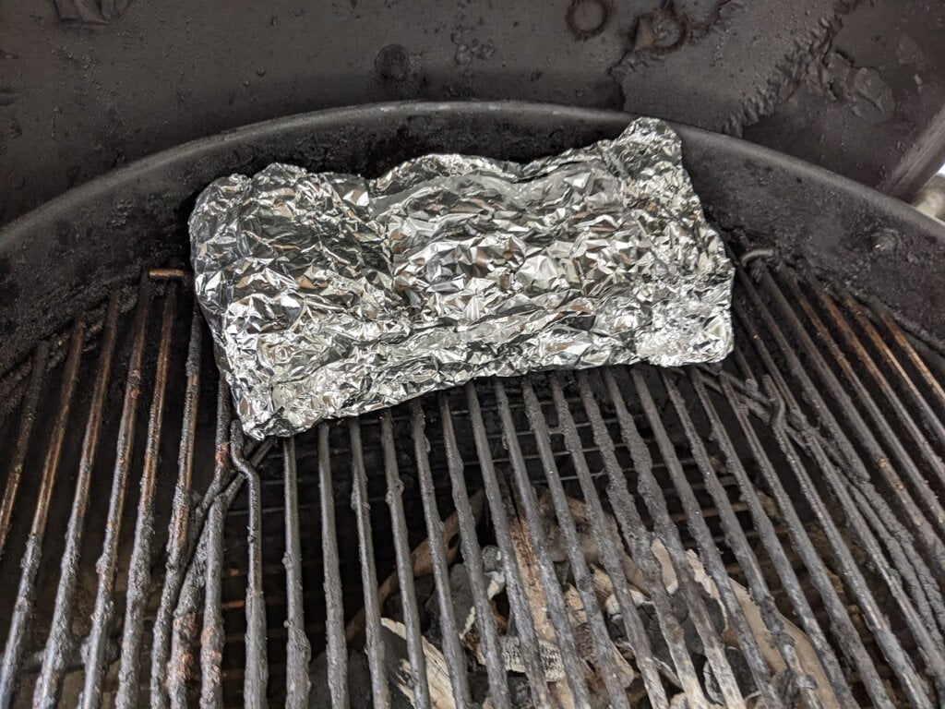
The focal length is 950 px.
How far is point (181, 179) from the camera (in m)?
0.622
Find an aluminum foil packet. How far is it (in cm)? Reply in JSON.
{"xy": [455, 273], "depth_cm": 56.6}
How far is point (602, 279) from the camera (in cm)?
57.3
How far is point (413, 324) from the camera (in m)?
0.560
